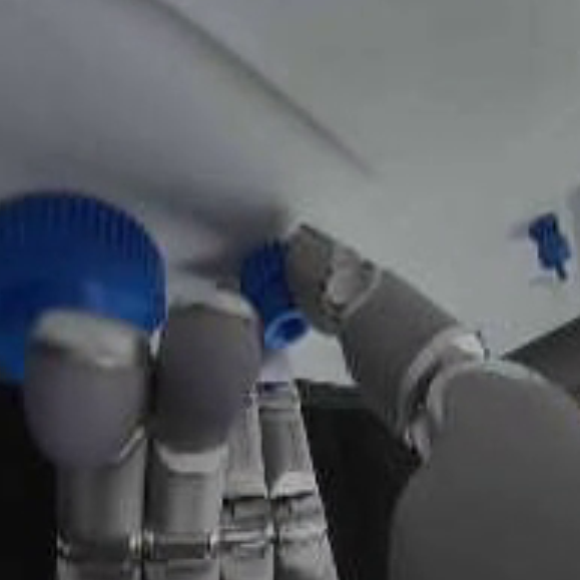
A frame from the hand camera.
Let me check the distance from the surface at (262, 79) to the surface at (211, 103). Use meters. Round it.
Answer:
0.01
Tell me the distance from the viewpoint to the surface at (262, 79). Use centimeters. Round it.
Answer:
8
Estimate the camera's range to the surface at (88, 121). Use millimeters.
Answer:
81
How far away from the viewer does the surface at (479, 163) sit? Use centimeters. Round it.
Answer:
12
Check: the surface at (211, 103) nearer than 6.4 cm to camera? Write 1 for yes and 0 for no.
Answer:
0
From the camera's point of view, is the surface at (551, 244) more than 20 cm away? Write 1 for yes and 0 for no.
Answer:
0
